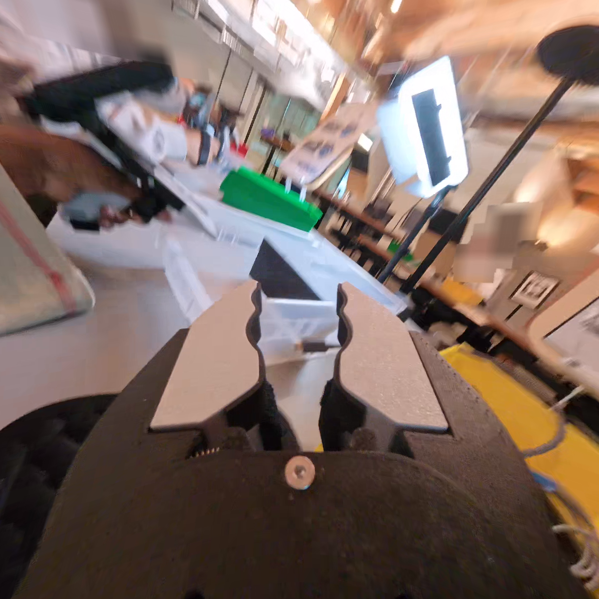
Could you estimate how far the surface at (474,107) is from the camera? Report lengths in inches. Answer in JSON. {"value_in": 126.7}
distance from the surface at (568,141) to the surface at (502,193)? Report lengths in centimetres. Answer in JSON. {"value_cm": 93.1}
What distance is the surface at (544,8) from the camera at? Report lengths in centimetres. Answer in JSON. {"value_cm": 242.1}
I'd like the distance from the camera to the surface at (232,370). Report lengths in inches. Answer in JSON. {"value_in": 3.0}
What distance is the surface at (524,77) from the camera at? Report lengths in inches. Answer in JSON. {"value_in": 104.2}
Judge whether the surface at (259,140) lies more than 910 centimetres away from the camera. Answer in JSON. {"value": false}
